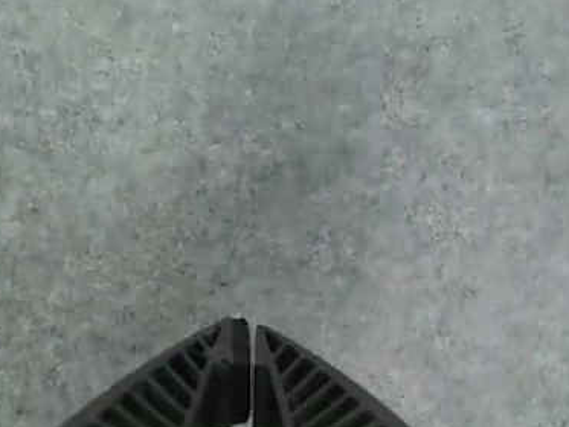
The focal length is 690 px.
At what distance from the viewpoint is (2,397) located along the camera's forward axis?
30.9 cm

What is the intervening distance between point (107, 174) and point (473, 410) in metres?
0.236

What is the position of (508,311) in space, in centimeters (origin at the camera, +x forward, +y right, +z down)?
(40.2, 13.2, 5.8)

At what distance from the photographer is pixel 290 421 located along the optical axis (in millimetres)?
106

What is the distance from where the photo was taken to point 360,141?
0.401 meters

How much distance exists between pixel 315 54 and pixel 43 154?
0.164 m

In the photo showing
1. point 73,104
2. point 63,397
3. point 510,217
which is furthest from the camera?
point 510,217

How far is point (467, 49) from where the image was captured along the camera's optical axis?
444 mm

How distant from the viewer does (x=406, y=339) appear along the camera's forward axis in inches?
14.87

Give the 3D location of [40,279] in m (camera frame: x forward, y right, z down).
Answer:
(0.327, -0.115, 0.031)

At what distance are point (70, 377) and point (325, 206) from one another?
0.159 meters

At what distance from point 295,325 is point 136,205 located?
103 millimetres

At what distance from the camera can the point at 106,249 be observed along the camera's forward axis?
340 mm

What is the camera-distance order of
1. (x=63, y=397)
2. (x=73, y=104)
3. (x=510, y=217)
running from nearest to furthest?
(x=63, y=397) < (x=73, y=104) < (x=510, y=217)

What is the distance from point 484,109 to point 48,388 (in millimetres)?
301

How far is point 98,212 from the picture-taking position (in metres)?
0.343

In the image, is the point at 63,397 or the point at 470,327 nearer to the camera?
the point at 63,397

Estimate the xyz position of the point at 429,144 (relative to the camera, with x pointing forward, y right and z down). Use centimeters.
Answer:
(41.5, 8.8, -4.2)

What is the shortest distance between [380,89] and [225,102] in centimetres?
9.8

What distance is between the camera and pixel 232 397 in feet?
0.415

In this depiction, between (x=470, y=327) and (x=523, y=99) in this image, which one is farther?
(x=523, y=99)

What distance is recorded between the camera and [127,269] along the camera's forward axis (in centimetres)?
34.0

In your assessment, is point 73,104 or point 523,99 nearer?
point 73,104
